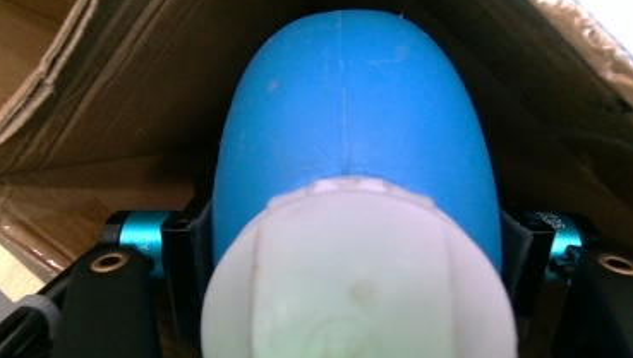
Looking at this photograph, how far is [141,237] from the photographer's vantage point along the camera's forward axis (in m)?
0.08

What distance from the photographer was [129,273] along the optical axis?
66mm

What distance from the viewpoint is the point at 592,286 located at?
0.07 meters

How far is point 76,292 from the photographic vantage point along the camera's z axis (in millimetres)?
61

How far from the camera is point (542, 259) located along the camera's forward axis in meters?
0.08

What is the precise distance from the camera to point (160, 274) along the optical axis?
0.258ft

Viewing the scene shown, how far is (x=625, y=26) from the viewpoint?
20.9cm

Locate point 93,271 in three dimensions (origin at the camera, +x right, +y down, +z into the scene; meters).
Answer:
(-0.041, 0.017, 0.066)

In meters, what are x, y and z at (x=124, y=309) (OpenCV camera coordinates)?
(-0.031, 0.021, 0.059)

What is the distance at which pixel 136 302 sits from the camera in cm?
6.1

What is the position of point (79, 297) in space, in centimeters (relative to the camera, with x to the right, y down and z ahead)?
(-3.9, 2.0, 6.0)

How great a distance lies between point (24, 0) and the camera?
6.07 inches

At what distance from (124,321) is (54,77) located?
0.04m
